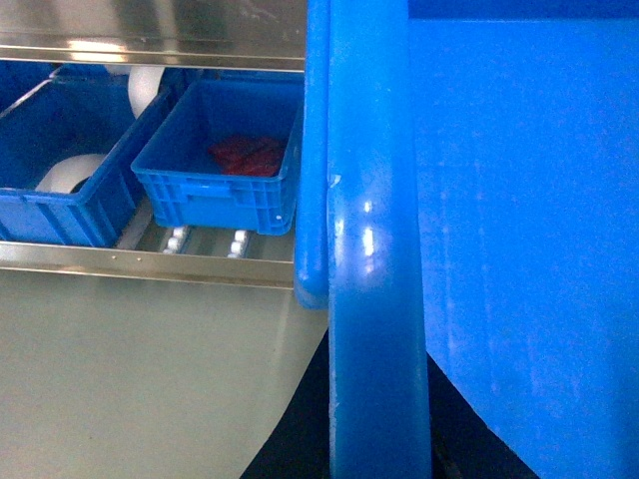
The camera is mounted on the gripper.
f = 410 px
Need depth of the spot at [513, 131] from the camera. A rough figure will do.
25 centimeters
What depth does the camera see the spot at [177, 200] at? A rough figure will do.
81 centimeters
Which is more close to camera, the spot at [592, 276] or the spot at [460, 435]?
the spot at [460, 435]
